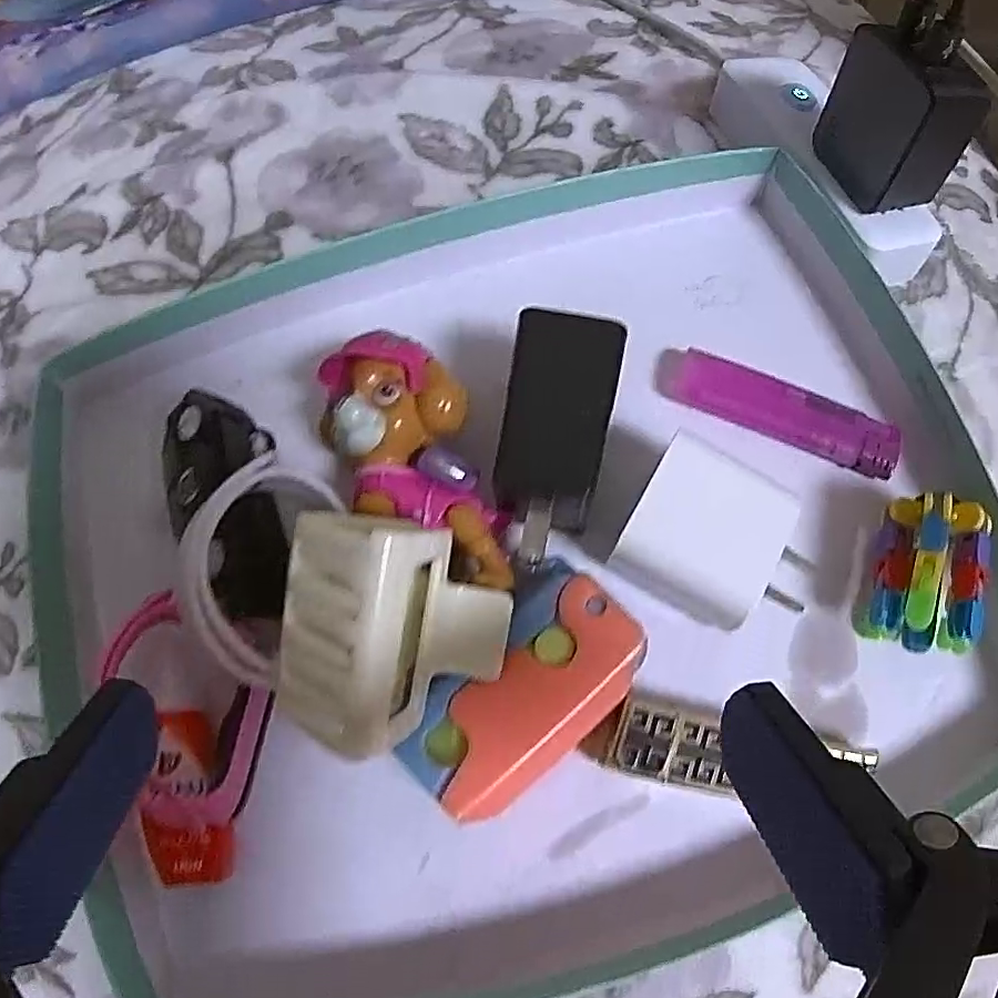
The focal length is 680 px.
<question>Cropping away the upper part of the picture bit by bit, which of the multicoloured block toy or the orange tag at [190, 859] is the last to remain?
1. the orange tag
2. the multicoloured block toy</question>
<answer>1</answer>
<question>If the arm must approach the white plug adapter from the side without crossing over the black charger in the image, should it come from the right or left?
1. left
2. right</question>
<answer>1</answer>
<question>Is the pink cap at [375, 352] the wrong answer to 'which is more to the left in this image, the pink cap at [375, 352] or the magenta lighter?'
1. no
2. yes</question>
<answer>1</answer>
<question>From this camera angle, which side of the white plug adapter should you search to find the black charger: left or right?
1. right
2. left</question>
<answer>1</answer>
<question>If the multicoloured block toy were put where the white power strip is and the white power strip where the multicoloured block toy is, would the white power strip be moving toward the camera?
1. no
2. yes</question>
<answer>2</answer>
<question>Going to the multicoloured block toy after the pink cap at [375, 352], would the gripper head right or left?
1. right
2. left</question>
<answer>1</answer>
